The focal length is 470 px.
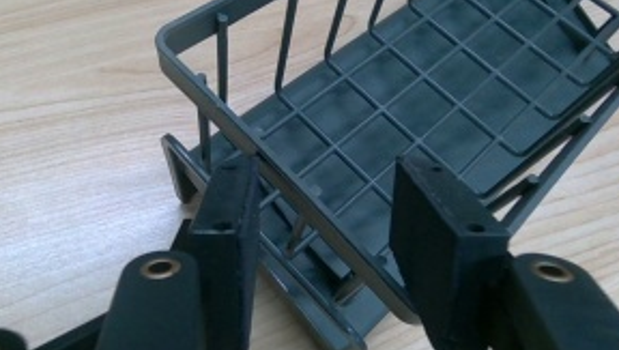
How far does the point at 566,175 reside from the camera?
248 millimetres

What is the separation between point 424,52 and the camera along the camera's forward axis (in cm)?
26.0

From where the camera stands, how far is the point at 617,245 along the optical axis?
0.235m

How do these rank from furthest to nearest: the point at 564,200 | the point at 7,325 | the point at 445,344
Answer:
the point at 564,200
the point at 7,325
the point at 445,344

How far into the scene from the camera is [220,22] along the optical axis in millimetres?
140

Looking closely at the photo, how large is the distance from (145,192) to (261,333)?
0.079 metres

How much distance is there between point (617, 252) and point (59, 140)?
26.9cm

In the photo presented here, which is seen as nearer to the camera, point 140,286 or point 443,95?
point 140,286

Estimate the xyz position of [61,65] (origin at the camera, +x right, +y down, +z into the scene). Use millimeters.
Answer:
(-123, -54, 223)

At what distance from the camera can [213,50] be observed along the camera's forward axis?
243mm

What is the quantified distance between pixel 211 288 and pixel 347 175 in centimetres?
14.6

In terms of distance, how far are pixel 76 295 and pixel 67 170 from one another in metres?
0.056

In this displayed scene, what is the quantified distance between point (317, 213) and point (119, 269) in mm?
119

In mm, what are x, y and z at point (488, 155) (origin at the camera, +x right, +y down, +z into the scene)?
(89, -10, 237)

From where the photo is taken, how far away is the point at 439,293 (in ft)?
0.270

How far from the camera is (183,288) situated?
65 millimetres

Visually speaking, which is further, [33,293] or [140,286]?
[33,293]

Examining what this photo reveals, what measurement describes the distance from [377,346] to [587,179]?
0.147 meters

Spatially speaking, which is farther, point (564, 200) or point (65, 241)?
point (564, 200)

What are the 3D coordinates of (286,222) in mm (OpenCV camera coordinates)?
(-10, 20, 200)

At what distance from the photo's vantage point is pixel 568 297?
0.066 meters

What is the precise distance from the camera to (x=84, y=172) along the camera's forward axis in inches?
7.93

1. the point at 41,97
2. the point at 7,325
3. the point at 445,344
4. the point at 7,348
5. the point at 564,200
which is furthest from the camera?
the point at 564,200
